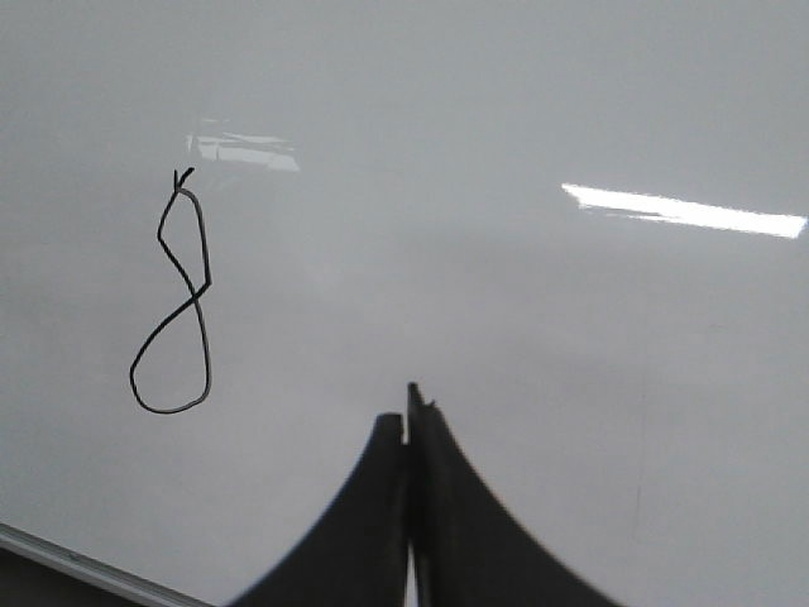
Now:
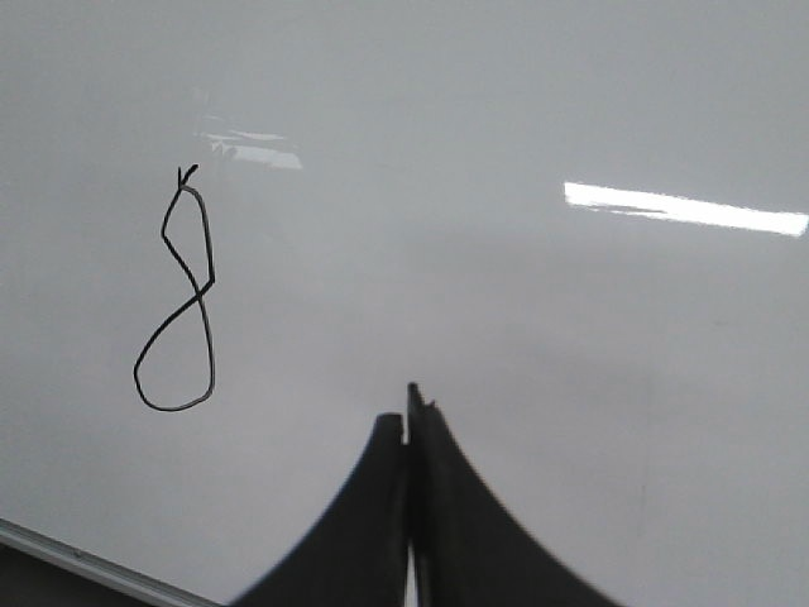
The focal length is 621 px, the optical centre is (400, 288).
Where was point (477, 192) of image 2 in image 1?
[474, 195]
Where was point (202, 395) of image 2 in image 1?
[198, 397]
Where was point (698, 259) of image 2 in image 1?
[694, 262]
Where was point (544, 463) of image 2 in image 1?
[541, 465]
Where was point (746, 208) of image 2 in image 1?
[742, 211]
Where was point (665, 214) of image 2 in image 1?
[661, 217]
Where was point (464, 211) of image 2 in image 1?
[461, 214]
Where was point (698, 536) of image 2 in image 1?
[694, 538]
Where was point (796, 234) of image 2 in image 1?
[794, 237]
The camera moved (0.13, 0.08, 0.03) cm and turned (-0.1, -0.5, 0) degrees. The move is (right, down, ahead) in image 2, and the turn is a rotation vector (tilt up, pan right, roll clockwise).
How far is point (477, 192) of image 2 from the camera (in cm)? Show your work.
Same point in image 1: (474, 195)
Lens distortion: small
With the camera's turn undone = (474, 195) rotated by (0.1, 0.5, 0) degrees = (480, 194)
Disparity in x = 480 − 477 = 3 px, too small to triangulate
Depth ≈ 33.7 cm
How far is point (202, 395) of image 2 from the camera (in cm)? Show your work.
Same point in image 1: (198, 397)
Lens distortion: small
With the camera's turn undone = (198, 397) rotated by (0.1, 0.5, 0) degrees = (204, 396)
Disparity in x = 204 − 202 = 2 px, too small to triangulate
Depth ≈ 40.9 cm
